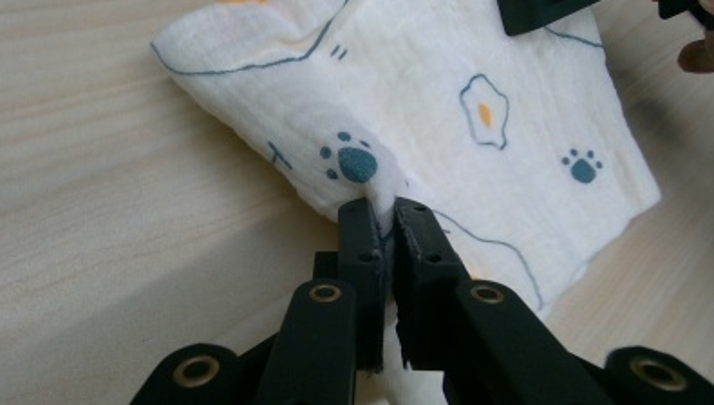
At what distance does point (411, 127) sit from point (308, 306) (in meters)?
0.086

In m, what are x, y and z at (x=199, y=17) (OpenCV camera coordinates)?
(-0.040, -0.047, 0.098)

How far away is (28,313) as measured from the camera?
97 millimetres

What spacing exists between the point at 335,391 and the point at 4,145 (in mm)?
122

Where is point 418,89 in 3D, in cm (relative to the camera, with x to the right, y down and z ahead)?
(2.1, -4.0, 13.8)

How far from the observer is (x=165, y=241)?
0.114 metres

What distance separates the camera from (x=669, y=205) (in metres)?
0.200

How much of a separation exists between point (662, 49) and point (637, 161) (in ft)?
0.423

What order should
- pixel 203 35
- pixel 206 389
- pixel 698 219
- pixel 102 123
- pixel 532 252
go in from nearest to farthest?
pixel 206 389 < pixel 203 35 < pixel 102 123 < pixel 532 252 < pixel 698 219

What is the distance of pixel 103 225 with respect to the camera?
11.0 cm

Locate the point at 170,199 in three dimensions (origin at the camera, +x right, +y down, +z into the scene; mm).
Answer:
(-57, -1, 119)

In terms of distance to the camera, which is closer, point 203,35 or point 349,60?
point 203,35

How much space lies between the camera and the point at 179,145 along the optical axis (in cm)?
12.6

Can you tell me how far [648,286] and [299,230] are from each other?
0.156 m

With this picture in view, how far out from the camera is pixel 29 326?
0.315 feet

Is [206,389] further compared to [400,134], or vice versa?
[400,134]

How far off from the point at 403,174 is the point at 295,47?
51mm

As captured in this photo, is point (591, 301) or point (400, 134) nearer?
point (400, 134)

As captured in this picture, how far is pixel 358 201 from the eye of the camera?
10.2 cm

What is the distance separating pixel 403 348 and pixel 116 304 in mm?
78

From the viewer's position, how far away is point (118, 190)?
0.115m

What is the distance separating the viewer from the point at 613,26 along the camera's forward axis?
248 mm

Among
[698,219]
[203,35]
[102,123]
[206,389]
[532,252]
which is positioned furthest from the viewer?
[698,219]
